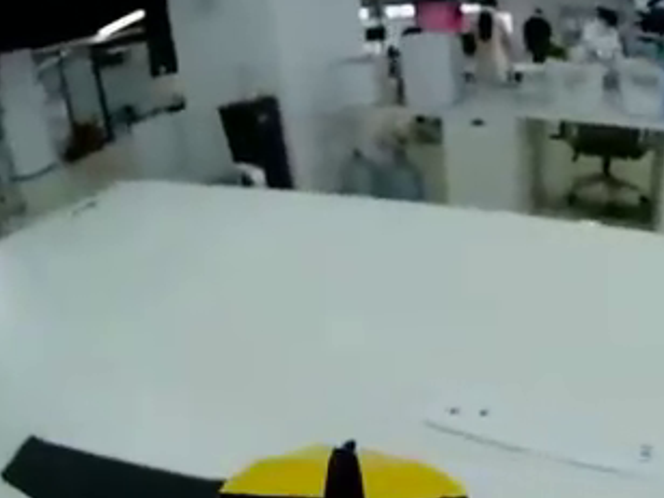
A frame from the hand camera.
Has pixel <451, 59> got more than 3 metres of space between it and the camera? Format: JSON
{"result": false}
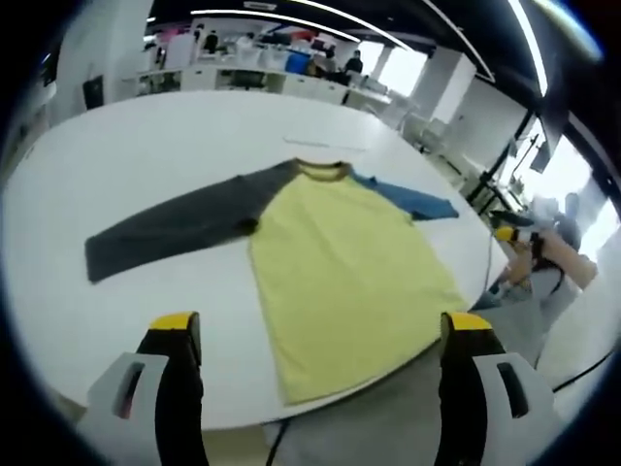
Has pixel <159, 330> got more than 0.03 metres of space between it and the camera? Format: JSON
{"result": true}
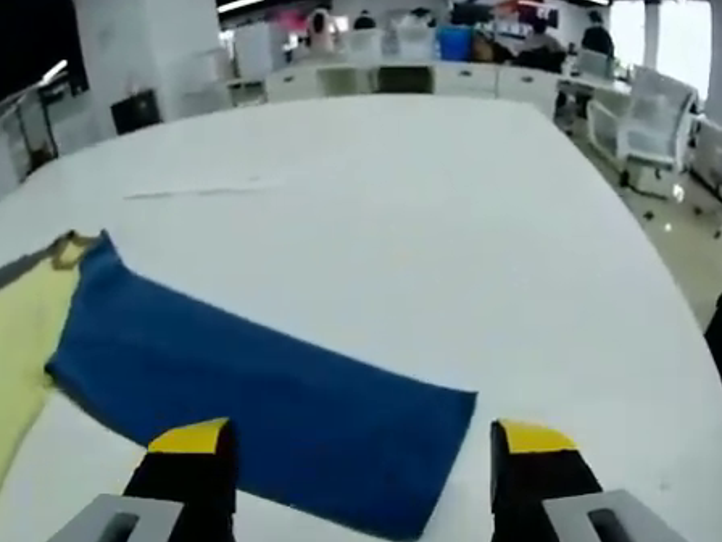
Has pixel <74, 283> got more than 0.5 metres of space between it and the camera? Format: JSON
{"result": false}
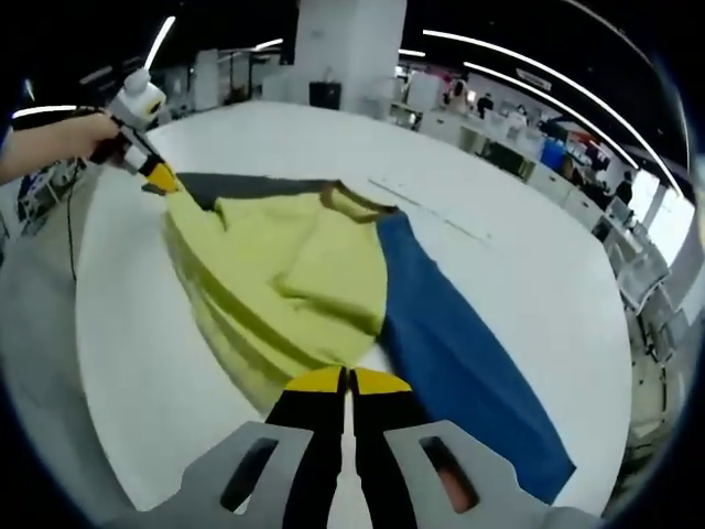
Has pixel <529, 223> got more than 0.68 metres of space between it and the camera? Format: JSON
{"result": false}
